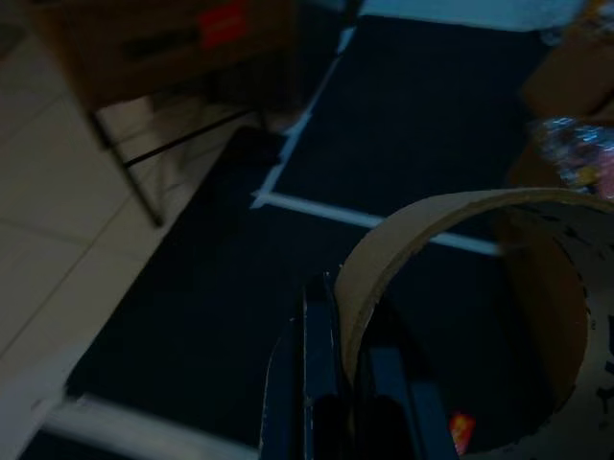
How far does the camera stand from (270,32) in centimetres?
84.0

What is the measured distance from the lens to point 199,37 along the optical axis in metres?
0.746

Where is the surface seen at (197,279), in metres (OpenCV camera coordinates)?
(-0.263, 0.132, 0.931)

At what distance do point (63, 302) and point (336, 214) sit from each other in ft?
2.278

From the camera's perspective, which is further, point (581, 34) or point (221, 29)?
point (581, 34)

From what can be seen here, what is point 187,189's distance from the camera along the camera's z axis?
1136mm

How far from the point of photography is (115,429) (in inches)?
28.78

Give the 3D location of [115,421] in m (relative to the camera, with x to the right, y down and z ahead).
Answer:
(-0.363, 0.374, 0.740)

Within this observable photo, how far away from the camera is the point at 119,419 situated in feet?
2.436

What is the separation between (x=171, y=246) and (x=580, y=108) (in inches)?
44.13

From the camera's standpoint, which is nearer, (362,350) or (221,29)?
(362,350)

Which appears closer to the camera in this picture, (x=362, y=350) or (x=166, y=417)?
(x=362, y=350)

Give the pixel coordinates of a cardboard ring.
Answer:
[460, 250]

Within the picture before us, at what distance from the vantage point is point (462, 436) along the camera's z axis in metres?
0.692

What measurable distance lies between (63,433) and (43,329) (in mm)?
255

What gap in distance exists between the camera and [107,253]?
39.49 inches

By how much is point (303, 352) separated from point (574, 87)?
1.272 m

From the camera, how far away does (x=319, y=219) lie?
1032mm
